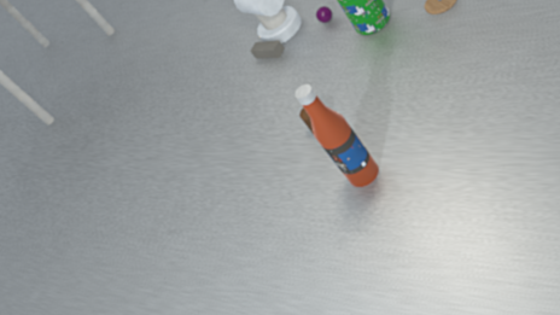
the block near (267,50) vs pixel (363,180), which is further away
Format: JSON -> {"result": "block near (267,50)"}
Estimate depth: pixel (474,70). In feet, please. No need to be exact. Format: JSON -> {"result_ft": 4}
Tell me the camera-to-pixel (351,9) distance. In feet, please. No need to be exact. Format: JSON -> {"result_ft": 5}
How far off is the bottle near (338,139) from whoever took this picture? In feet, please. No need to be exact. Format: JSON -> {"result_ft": 4}
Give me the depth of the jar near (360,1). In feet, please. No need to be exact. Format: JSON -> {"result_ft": 5}
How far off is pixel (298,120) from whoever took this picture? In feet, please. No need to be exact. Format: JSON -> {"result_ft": 5}
